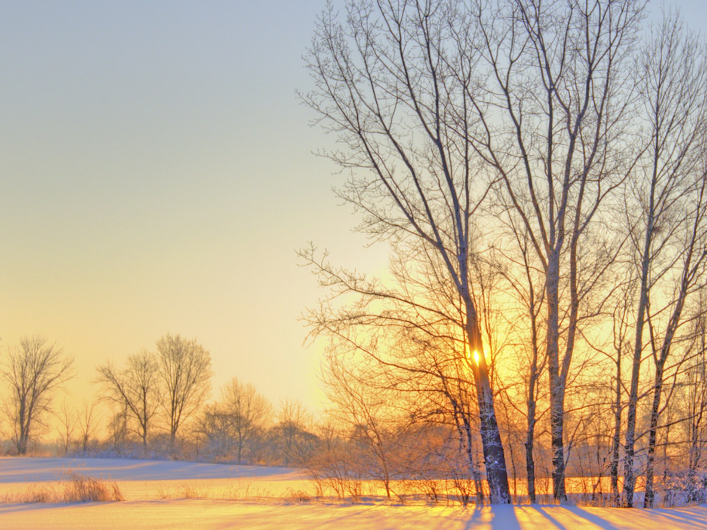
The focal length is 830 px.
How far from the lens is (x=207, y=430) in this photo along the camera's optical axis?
2143 inches

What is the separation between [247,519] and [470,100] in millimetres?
7979

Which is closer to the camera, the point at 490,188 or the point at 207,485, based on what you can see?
the point at 490,188

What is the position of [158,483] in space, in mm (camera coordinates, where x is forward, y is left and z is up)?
(24833, 5261, -6117)

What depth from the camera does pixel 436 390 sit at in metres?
14.5

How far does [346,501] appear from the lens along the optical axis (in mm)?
14810

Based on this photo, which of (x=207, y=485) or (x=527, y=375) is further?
(x=207, y=485)

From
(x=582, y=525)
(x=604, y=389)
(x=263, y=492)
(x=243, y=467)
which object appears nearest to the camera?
(x=582, y=525)

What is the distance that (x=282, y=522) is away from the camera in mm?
10922

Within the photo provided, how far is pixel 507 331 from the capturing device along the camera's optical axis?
14606mm

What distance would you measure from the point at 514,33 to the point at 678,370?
689 centimetres

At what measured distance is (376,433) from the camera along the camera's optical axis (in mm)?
15242

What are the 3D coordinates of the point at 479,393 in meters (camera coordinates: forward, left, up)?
(14.31, -2.23, -2.23)

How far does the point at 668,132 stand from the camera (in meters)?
14.5

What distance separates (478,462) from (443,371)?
5.75 ft

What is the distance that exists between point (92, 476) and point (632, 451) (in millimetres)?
18540

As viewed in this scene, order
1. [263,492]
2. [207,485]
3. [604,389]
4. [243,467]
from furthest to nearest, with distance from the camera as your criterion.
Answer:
[243,467] → [207,485] → [263,492] → [604,389]

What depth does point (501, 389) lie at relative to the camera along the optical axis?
14.5m

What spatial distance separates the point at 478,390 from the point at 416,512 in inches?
105

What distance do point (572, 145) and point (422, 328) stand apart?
4.25m

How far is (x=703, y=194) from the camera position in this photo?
1467 centimetres

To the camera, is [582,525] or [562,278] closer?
[582,525]

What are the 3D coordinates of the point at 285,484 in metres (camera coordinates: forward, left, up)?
(22.24, 1.59, -5.66)
